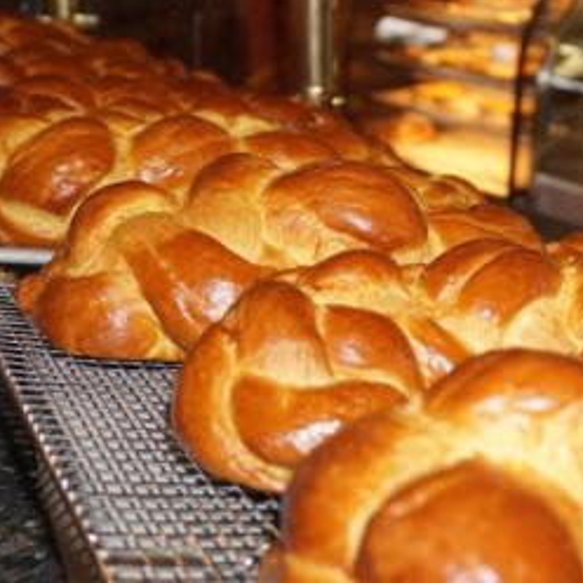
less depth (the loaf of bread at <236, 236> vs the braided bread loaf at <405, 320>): The braided bread loaf.
